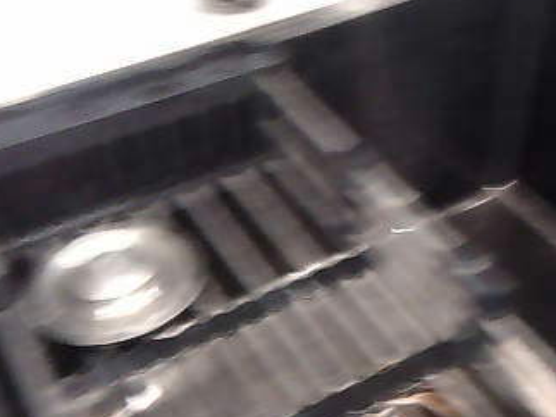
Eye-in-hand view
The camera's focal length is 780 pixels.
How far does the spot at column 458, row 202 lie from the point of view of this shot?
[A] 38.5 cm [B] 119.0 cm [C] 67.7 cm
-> C
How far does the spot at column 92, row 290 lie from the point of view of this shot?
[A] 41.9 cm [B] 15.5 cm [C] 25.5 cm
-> A
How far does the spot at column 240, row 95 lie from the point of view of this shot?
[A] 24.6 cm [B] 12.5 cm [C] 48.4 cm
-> C
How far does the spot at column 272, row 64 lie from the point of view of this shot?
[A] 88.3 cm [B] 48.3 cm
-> B
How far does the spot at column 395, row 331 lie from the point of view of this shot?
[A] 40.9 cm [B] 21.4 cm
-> A
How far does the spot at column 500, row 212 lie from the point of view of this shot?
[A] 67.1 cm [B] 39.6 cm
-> A
